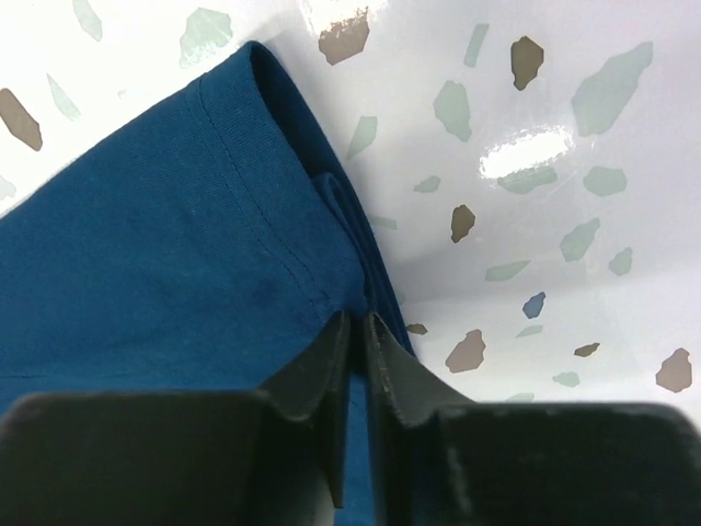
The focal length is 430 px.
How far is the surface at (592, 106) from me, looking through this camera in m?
0.116
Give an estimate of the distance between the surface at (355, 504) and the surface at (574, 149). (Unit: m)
0.190
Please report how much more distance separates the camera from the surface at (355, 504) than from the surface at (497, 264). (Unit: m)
0.071
